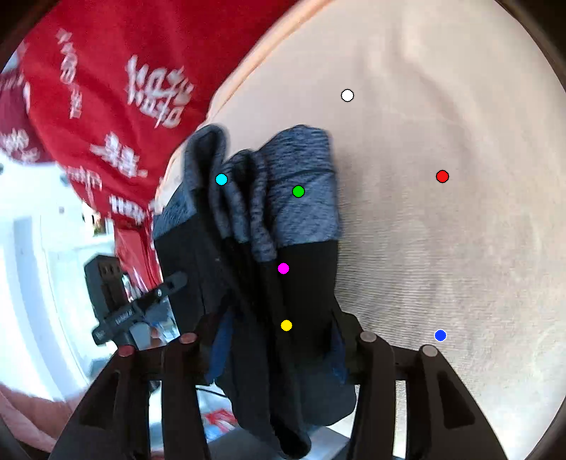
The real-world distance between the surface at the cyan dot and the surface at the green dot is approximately 3.5 centimetres.
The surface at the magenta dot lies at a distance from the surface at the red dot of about 10.6 centimetres.
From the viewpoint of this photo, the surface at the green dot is 9.2 centimetres away.
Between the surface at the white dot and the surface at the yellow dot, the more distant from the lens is the surface at the white dot.
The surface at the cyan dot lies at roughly 9.3 centimetres from the camera.
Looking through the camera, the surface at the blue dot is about 10.9 centimetres away.
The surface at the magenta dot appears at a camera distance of 9.1 centimetres.
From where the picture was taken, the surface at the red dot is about 9.8 centimetres away.
